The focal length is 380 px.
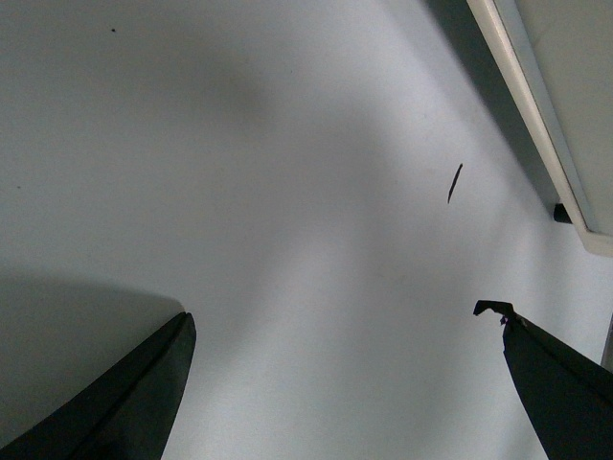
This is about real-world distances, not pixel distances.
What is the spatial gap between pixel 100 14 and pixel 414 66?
0.383 ft

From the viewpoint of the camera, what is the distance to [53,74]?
7.7 centimetres

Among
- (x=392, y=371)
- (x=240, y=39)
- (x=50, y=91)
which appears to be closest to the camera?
(x=50, y=91)

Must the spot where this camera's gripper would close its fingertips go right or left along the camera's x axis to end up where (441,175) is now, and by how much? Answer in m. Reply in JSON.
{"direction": "right", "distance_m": 0.055}

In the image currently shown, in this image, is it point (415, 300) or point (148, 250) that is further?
point (415, 300)

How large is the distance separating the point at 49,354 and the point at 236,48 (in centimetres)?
8.6

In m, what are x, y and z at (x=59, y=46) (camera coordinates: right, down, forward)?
(-0.050, -0.039, 0.077)

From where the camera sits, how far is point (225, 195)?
107mm

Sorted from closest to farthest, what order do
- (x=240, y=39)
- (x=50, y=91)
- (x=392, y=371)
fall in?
(x=50, y=91) < (x=240, y=39) < (x=392, y=371)

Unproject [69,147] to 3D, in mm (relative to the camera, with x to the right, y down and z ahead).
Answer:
(-50, -19, 81)

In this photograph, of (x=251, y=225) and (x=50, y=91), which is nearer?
(x=50, y=91)

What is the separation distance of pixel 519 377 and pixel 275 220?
0.253 ft

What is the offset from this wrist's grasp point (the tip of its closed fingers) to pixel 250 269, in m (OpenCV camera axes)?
(-0.025, -0.011, 0.012)

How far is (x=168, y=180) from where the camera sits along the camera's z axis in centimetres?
9.6

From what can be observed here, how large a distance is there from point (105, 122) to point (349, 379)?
125 mm

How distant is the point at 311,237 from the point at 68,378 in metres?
0.077

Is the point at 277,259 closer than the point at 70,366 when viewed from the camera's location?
No

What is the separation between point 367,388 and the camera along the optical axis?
16.4 cm

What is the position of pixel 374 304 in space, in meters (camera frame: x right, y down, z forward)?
(0.028, 0.029, 0.159)

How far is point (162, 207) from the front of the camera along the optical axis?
9.6 centimetres

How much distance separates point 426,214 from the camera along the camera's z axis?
0.585 ft

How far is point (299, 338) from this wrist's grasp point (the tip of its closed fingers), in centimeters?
3.4

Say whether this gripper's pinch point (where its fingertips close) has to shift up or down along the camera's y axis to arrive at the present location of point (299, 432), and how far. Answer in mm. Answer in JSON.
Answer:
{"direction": "down", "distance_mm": 51}

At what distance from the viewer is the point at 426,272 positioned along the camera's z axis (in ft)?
0.614

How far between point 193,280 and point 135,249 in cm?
1.7

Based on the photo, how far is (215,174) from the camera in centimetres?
10.4

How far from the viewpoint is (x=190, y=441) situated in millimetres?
108
